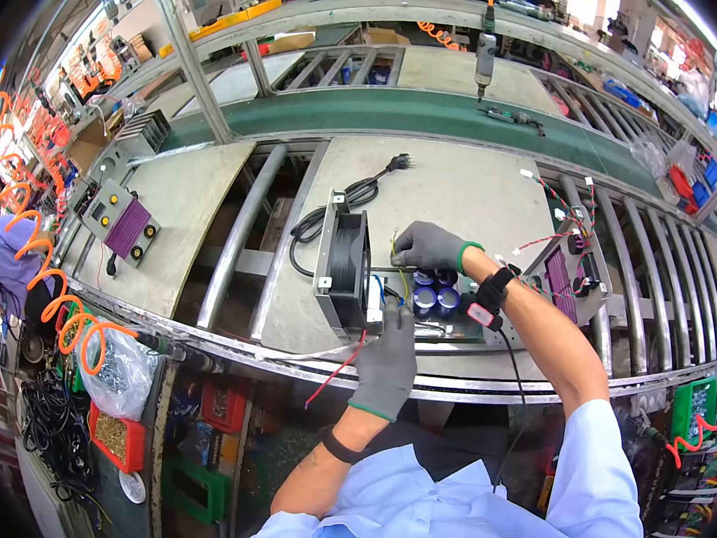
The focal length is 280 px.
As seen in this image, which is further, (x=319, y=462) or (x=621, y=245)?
(x=621, y=245)

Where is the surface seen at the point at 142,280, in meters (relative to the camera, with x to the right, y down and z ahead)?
(-0.605, 0.028, 0.594)

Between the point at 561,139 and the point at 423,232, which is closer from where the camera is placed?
the point at 423,232

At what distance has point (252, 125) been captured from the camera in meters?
0.852

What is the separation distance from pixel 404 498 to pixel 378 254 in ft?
1.572

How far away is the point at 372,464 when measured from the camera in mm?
462

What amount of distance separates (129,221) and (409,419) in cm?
88.9

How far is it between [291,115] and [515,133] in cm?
76.1

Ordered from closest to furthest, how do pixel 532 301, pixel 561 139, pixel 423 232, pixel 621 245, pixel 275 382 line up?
1. pixel 532 301
2. pixel 423 232
3. pixel 621 245
4. pixel 561 139
5. pixel 275 382

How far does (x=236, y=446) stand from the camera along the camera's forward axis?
718 millimetres

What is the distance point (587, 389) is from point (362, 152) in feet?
2.276

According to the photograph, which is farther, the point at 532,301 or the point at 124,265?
the point at 124,265

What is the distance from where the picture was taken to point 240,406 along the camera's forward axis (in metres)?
0.754

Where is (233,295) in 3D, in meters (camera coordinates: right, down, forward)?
(-0.523, 0.108, 1.061)

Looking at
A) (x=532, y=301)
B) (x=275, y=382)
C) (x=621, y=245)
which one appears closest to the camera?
(x=532, y=301)

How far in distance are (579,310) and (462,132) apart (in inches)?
24.70

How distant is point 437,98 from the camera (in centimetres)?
82.4

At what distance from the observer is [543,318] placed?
0.266 metres

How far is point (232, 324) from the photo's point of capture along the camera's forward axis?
99.3 cm

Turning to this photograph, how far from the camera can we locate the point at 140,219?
1.881 feet

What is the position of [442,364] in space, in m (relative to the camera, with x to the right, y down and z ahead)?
(0.142, 0.162, 0.432)

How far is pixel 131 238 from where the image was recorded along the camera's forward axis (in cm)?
56.0

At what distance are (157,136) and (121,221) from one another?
690mm
